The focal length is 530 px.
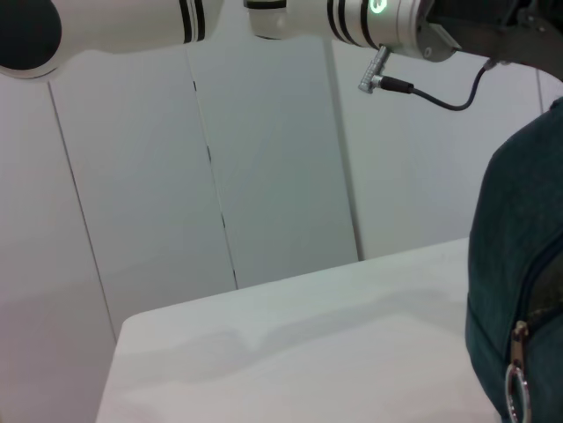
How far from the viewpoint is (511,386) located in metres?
0.266

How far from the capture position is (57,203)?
131.9cm

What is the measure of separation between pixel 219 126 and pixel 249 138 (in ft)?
0.261

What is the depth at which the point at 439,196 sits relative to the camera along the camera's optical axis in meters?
0.922

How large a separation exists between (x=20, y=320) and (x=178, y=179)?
551mm

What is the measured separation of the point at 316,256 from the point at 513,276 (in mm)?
1147

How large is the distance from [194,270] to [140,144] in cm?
34.4

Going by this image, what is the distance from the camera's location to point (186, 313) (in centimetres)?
72.6

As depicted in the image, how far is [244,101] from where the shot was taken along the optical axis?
1.321 meters

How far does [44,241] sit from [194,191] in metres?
0.392

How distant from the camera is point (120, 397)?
1.703 feet

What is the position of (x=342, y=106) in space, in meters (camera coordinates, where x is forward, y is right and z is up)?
(1.289, 0.133, 0.259)

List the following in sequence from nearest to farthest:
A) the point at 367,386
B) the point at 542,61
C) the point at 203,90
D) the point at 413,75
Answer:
the point at 542,61
the point at 367,386
the point at 413,75
the point at 203,90

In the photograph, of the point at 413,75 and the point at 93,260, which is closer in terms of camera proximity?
the point at 413,75

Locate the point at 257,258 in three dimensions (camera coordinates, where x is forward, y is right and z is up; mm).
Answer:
(1387, -79, -119)

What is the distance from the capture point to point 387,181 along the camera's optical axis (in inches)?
44.39

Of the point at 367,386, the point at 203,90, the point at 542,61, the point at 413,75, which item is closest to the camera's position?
the point at 542,61

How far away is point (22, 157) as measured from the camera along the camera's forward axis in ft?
4.239

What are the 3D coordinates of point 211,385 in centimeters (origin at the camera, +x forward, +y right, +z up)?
(51.6, -7.3, -16.6)

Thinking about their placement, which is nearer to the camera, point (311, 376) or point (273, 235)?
point (311, 376)

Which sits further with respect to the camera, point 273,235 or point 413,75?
point 273,235

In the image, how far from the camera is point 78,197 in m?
1.320

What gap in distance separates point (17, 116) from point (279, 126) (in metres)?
0.623
